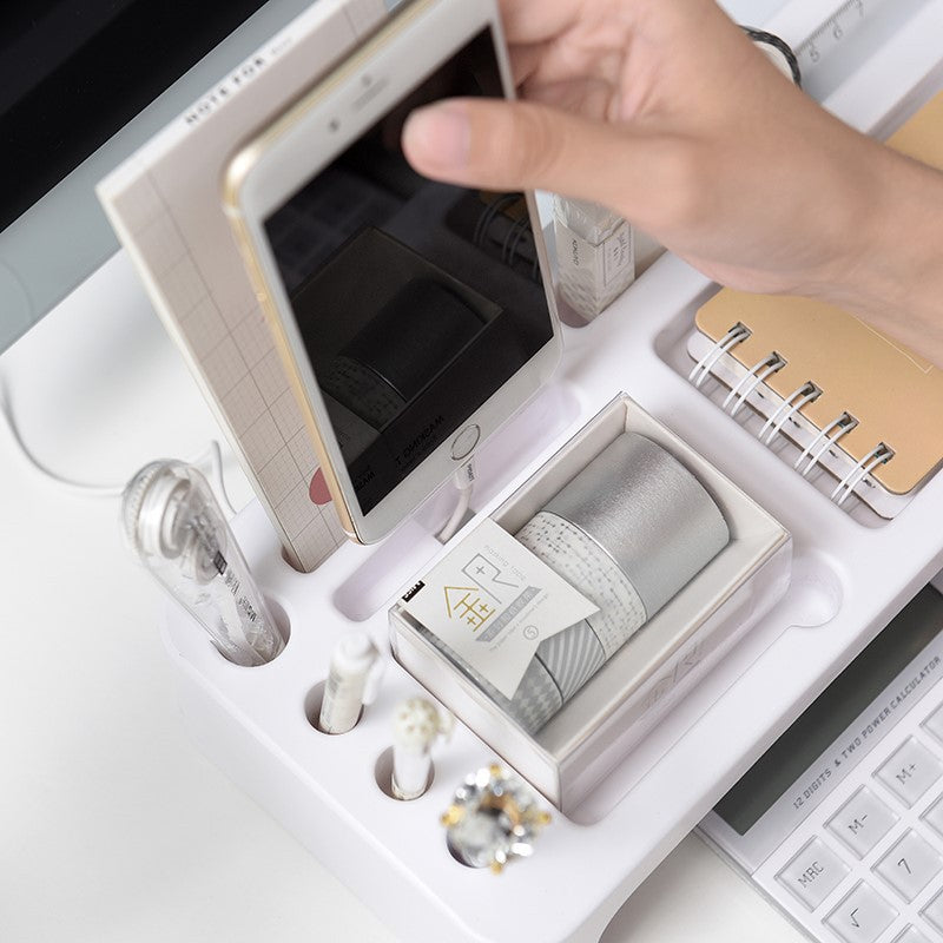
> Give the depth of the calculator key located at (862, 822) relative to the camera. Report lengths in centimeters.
Approximately 67.8 centimeters.
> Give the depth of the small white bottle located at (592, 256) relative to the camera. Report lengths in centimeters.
Approximately 67.9 centimeters.
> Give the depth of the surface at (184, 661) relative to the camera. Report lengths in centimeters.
Approximately 65.7 centimeters.
